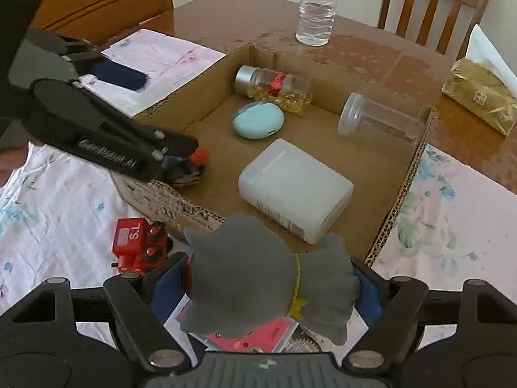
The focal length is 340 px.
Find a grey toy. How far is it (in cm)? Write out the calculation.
Pixel: (247, 277)
Edge pixels: (191, 273), (359, 283)
Size in pixels = sqrt((359 - 191)**2 + (283 - 273)**2) = 168 px
Real size ~ 6.1 cm
Depth = focal length * real size / size in pixels = 340 * 6.1 / 168 = 12.3 cm
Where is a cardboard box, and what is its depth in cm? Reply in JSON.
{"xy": [201, 109], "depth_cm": 39.0}
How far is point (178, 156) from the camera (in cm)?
22.9
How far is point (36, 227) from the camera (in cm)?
30.5
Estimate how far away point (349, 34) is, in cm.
59.2
